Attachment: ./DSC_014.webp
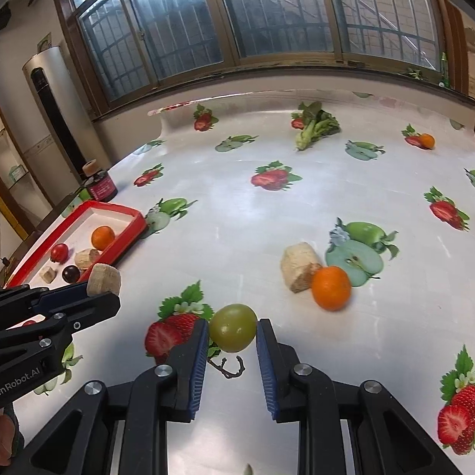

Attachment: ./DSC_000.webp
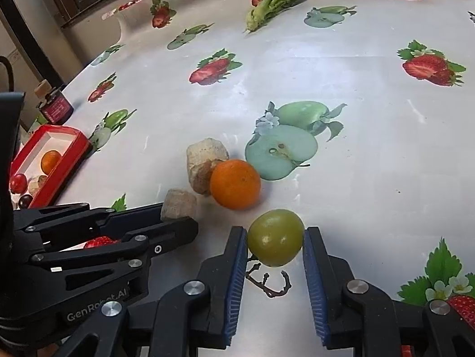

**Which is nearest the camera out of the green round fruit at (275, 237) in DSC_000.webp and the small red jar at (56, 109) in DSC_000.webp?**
green round fruit

